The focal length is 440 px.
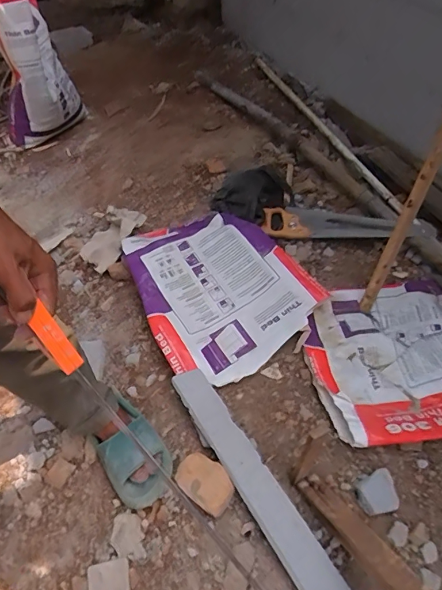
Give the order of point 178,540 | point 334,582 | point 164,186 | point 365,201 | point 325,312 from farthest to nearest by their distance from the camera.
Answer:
point 164,186, point 365,201, point 325,312, point 178,540, point 334,582

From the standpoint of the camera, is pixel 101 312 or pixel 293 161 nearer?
pixel 101 312

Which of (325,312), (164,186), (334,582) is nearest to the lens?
(334,582)

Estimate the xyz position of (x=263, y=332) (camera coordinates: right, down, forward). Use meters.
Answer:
(0.106, 0.092, 1.081)

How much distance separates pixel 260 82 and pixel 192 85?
0.961 ft

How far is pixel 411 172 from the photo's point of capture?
1.316 metres

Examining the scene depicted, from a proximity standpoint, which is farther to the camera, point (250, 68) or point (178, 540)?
point (250, 68)

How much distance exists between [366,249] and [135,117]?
1.115 m

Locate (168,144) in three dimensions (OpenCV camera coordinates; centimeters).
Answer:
(-19.6, -56.1, 163.5)

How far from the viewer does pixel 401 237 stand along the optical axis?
104.5 cm

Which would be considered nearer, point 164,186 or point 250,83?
point 164,186

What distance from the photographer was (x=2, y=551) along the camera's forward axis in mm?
848

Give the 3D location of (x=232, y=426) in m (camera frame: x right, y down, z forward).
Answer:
(0.024, 0.274, 0.918)

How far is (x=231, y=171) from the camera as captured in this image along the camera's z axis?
1462mm

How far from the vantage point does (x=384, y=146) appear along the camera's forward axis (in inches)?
57.35

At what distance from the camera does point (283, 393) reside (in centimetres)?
100.4

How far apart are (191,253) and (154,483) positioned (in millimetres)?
598

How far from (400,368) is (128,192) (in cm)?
101.6

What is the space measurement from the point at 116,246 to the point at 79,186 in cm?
44.5

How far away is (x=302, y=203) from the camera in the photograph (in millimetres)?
1392

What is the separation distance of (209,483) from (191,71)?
5.671 feet

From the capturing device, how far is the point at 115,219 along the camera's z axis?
1.351 metres

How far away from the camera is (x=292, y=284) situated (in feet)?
3.630
